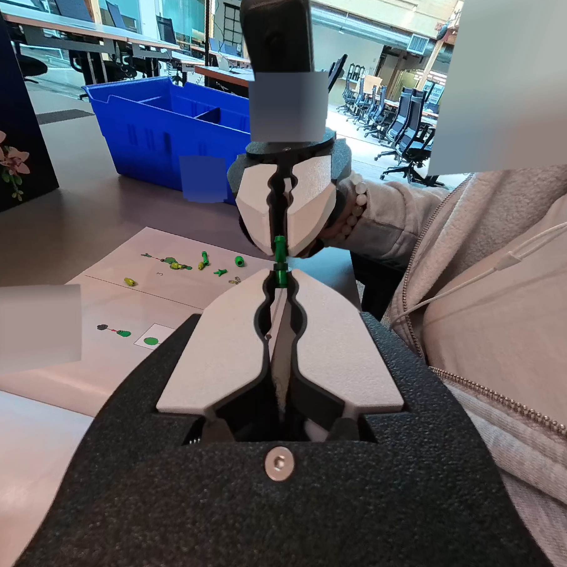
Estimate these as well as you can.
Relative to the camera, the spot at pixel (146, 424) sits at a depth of 5.9cm.
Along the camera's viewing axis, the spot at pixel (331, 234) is 25.4cm out.
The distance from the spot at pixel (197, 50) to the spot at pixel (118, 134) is 589.2cm.
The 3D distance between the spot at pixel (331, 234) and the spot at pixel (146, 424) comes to 22.6cm.
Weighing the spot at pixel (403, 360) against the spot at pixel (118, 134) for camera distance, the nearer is the spot at pixel (403, 360).
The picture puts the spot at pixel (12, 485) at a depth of 10.6cm.
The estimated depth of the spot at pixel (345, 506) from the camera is 4.3cm.
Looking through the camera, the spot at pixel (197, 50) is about 454.1cm away.
